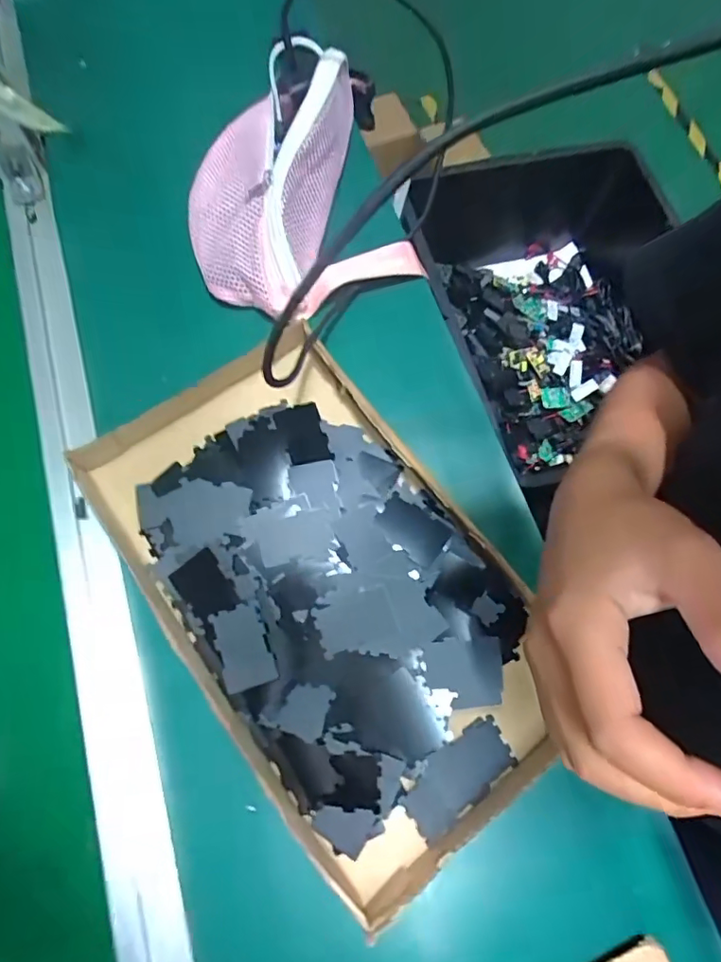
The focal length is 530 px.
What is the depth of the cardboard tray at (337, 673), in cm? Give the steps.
Opposite edges: (196, 384), (482, 827)
Actual size ≈ 37.0 cm
Size in the image = √((482 - 196)² + (827 - 384)²) = 527 px
Depth = focal length × actual size / size in the image = 530 × 37.0 / 527 = 37.2 cm
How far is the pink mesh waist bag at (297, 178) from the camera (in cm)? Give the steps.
Opposite edges: (277, 40), (362, 281)
Actual size ≈ 21.2 cm
Size in the image = √((362 - 277)² + (281 - 40)²) = 256 px
Depth = focal length × actual size / size in the image = 530 × 21.2 / 256 = 43.9 cm
